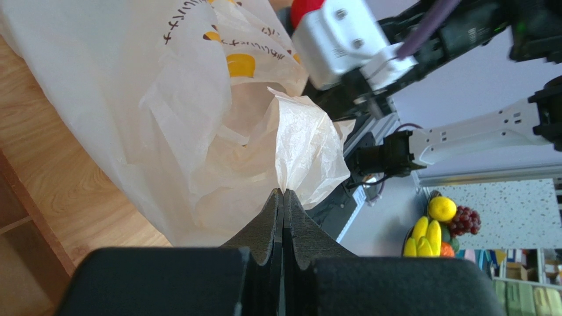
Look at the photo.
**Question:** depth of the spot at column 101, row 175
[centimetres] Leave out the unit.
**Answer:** 29.8

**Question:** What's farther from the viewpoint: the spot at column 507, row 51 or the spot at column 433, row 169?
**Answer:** spot at column 433, row 169

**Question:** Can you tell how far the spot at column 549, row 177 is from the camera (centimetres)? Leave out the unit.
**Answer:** 72.1

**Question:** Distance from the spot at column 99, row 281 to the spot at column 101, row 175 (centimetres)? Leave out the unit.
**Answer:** 31.8

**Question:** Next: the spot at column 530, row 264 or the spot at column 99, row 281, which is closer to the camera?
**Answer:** spot at column 99, row 281

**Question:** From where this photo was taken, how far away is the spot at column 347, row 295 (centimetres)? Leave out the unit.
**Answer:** 3.1

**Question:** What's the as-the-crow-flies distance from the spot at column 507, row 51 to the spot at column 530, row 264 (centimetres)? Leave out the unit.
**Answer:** 444.6

